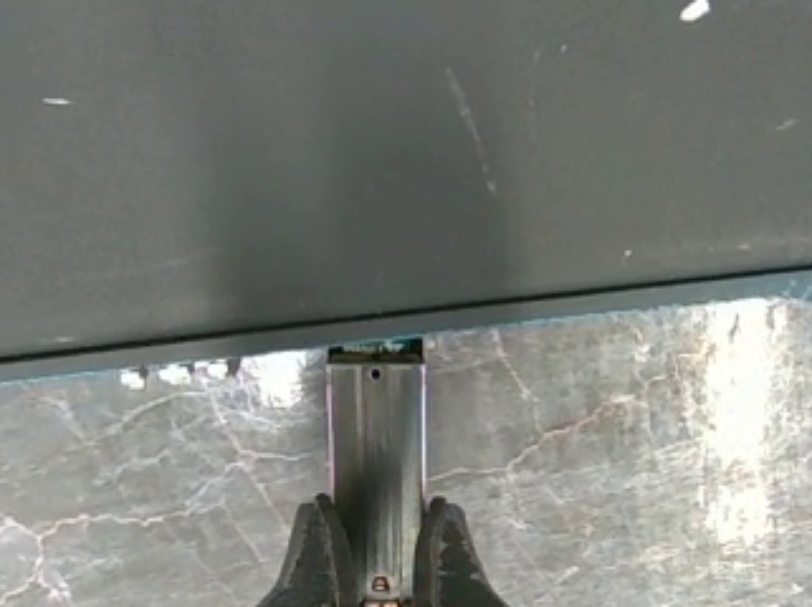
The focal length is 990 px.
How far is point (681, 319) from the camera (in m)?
0.152
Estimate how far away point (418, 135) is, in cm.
10.0
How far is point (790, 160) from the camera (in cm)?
10.0
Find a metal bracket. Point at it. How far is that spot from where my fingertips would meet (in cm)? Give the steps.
Where the fingertips would meet: at (395, 530), depth ≈ 14.9 cm
Metal bracket: at (373, 378), depth ≈ 14.3 cm
Ahead = object depth − fingertip depth = 14.3 − 14.9 = -0.6 cm
Right of the fingertips ≈ -0.3 cm
Down from the fingertips ≈ -2.3 cm
Distance = √(ahead² + right² + down²) = √((-0.6)² + (-0.3)² + (-2.3)²) = 2.4 cm
